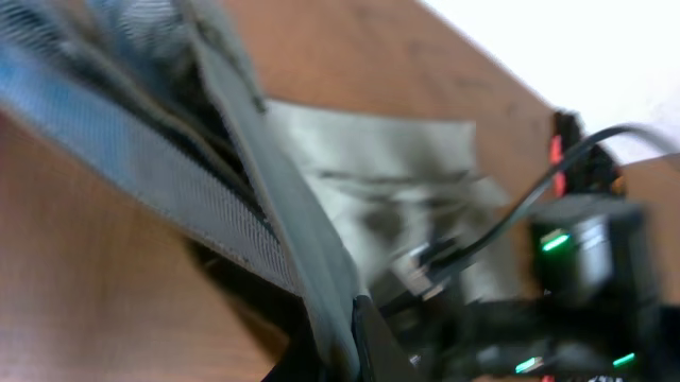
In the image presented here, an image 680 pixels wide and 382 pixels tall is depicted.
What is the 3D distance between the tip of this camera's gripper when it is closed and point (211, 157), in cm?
18.3

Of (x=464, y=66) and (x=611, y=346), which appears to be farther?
(x=464, y=66)

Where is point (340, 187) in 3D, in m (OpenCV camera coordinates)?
(-0.002, -0.004, 0.334)

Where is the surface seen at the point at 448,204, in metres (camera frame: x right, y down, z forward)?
(0.131, 0.016, 0.428)

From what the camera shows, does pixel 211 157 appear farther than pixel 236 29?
No

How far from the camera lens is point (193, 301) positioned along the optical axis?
25.2cm

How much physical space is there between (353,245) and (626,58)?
0.58m

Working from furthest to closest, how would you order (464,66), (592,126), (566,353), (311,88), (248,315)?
(592,126) > (464,66) > (311,88) > (248,315) > (566,353)

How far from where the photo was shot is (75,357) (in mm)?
208

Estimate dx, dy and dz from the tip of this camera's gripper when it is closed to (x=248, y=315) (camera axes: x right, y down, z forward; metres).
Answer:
(-0.074, 0.065, 0.178)

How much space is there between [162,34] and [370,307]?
24.8 cm

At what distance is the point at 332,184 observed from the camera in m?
0.33

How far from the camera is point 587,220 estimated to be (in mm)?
199

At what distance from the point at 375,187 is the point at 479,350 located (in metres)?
0.18

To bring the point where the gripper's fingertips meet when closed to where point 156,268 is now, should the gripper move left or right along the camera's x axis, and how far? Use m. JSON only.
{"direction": "left", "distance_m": 0.131}

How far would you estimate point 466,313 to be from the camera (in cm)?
24.6

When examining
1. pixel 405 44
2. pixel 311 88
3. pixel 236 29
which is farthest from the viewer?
pixel 405 44

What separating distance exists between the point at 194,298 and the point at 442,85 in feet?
1.37

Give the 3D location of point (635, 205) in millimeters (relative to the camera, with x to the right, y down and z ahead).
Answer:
(173, 8, 201)

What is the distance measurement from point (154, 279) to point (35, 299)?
0.207 feet

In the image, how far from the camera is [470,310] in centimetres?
24.7

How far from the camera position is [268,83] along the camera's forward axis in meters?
0.33

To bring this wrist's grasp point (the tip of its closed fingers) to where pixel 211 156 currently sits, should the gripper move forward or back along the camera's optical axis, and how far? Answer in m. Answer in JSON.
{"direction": "forward", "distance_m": 0.148}

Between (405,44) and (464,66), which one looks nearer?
(405,44)

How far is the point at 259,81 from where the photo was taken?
1.050 feet

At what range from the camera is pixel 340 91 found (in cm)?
37.7

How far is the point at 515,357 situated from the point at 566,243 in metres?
0.09
